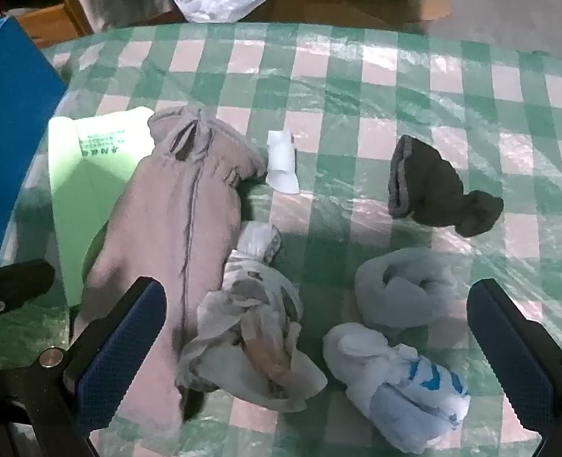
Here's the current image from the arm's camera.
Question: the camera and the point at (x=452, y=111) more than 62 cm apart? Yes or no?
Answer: no

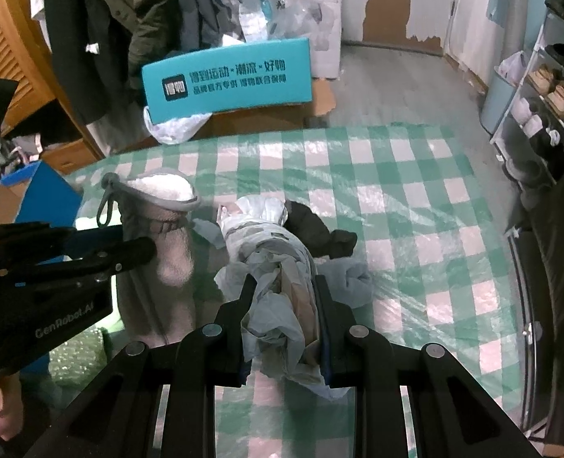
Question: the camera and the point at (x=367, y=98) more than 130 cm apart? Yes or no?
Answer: no

